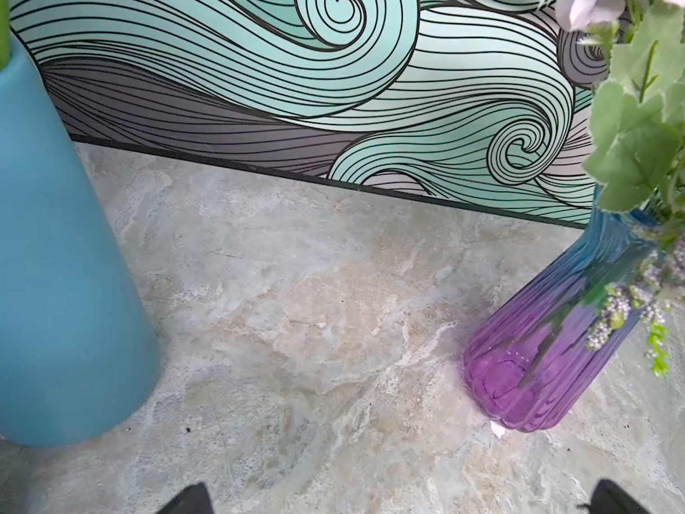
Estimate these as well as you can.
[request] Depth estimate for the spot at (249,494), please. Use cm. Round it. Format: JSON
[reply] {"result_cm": 27}
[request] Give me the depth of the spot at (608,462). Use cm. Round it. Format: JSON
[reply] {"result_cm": 32}
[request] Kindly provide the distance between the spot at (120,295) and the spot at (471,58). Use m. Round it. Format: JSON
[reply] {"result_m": 0.45}
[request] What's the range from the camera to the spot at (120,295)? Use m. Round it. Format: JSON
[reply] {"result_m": 0.24}
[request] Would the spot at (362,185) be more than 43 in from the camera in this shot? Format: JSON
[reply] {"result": false}
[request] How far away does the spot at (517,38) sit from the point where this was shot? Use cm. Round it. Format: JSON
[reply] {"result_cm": 45}
